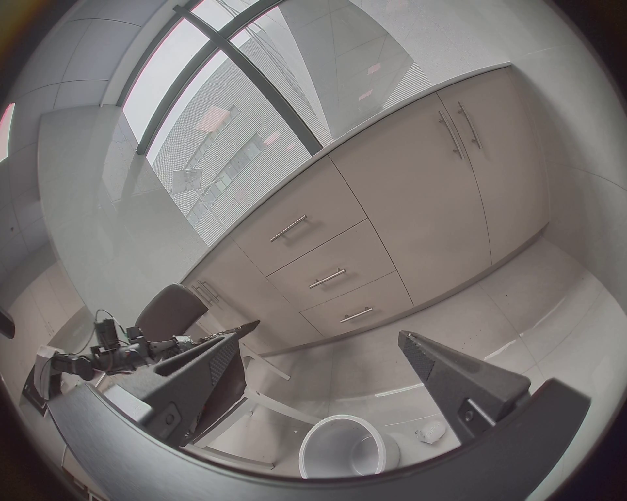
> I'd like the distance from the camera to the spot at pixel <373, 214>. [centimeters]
I'd estimate 48.4 centimeters.
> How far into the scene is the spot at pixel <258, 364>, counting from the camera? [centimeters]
The depth is 106.7 centimeters.
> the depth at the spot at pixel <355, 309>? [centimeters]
67.2 centimeters or so.
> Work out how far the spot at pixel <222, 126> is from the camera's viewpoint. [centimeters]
That's 80.4 centimeters.
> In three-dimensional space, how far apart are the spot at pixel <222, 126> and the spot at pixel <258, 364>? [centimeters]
About 162.0 centimeters, straight-line.
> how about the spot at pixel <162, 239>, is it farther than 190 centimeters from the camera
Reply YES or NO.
NO
